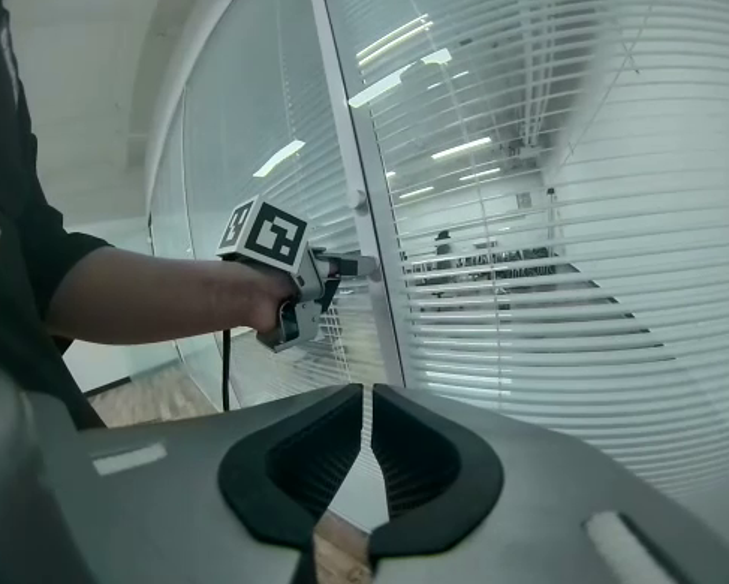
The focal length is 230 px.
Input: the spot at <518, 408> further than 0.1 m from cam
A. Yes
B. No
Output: A. Yes
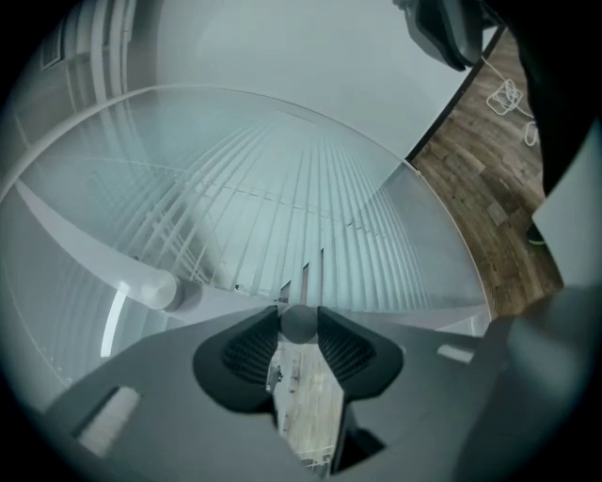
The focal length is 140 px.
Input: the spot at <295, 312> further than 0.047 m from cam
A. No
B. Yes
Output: B. Yes
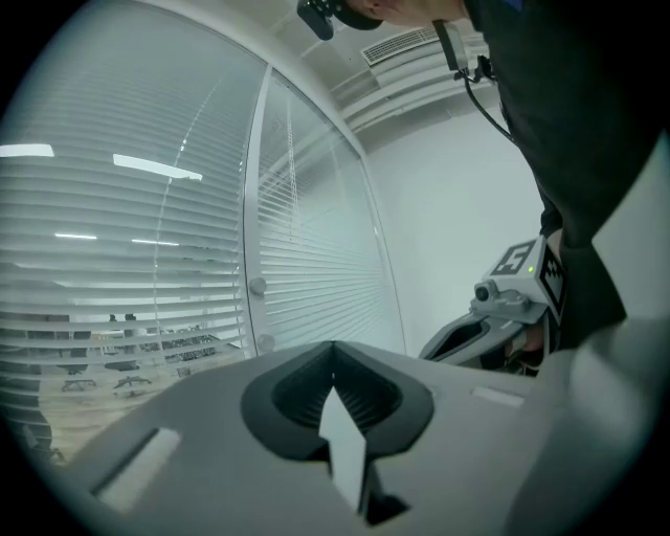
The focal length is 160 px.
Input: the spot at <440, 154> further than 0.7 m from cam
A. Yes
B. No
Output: A. Yes
